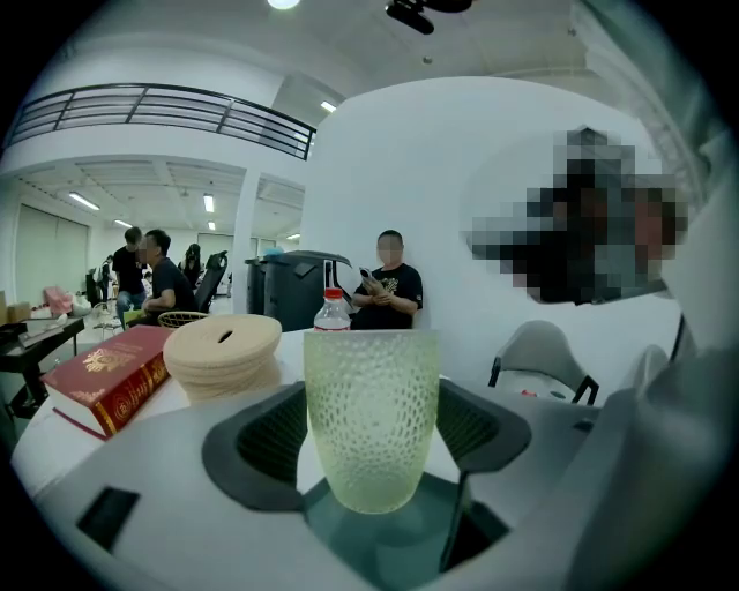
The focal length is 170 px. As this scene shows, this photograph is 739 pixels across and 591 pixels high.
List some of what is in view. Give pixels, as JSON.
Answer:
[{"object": "cup", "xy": [371, 414]}, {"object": "tray", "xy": [380, 543]}]

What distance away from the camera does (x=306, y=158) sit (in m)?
2.467

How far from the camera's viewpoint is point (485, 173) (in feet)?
2.862

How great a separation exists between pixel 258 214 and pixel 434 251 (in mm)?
4854

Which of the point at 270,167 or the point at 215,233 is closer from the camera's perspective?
the point at 270,167

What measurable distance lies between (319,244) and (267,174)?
1421mm

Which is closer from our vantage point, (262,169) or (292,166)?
(262,169)

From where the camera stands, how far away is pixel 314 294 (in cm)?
118.8

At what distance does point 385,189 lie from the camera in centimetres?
141.6

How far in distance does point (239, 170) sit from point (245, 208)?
2.023 feet

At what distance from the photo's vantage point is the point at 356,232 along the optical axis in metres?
1.678

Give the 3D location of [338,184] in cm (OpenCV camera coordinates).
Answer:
(-38.1, -134.8, 186.7)

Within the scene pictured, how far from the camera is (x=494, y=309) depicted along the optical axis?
90.3 centimetres

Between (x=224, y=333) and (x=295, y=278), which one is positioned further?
(x=295, y=278)

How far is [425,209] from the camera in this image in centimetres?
117.9

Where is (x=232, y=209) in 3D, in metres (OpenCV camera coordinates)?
(-3.404, -2.148, 3.387)

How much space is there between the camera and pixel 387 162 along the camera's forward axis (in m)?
1.383

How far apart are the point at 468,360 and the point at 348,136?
2.736m
